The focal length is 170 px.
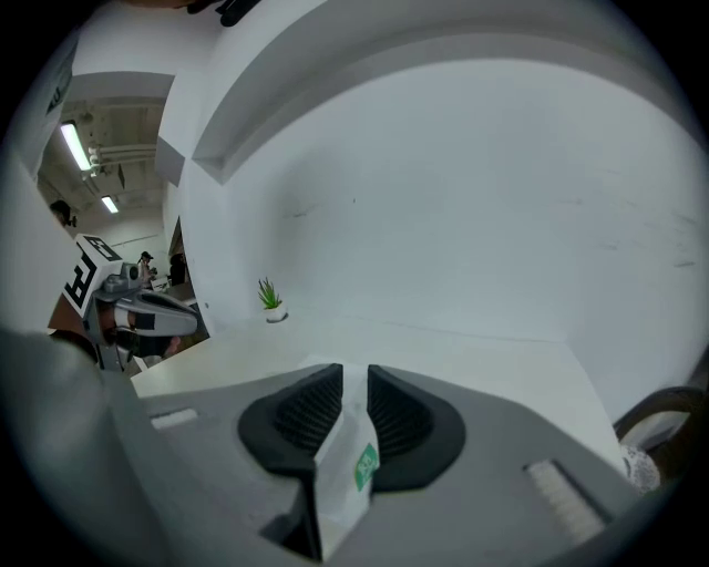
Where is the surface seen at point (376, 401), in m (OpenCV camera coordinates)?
(0.012, 0.075, 0.093)

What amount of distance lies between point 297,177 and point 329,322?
41.0cm

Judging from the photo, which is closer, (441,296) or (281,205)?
(441,296)

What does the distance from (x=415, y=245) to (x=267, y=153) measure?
570 mm

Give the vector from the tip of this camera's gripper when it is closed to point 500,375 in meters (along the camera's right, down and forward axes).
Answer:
(0.224, 0.086, 0.080)

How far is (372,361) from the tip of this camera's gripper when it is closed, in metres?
0.188

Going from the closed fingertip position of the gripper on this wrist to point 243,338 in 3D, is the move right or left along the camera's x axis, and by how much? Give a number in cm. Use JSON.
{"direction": "left", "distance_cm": 28.0}

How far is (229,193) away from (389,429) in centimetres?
98.7

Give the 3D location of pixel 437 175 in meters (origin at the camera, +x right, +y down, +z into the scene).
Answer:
(0.145, -0.196, 0.253)

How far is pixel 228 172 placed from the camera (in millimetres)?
601

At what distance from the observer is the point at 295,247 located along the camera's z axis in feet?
1.589

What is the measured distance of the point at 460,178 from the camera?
235 mm

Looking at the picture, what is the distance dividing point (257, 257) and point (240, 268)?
0.716ft

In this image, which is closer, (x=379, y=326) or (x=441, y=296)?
(x=441, y=296)

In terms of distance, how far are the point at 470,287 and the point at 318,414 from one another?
316 mm

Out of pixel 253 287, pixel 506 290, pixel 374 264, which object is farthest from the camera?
pixel 253 287

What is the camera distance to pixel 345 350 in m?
0.311

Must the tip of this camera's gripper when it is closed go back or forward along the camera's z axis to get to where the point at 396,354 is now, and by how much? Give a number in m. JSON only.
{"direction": "forward", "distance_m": 0.176}

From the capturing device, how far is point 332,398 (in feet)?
0.310

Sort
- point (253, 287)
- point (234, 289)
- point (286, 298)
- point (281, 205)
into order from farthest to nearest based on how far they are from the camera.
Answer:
point (234, 289) > point (253, 287) > point (286, 298) > point (281, 205)

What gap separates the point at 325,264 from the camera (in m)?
0.440

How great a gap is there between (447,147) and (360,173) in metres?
0.179

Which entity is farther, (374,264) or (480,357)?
(374,264)

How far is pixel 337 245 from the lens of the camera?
40.4cm

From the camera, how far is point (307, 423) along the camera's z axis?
0.071 meters

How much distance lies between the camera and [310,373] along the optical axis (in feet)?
0.293

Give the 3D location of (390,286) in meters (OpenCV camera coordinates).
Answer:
(0.075, 0.005, 0.363)
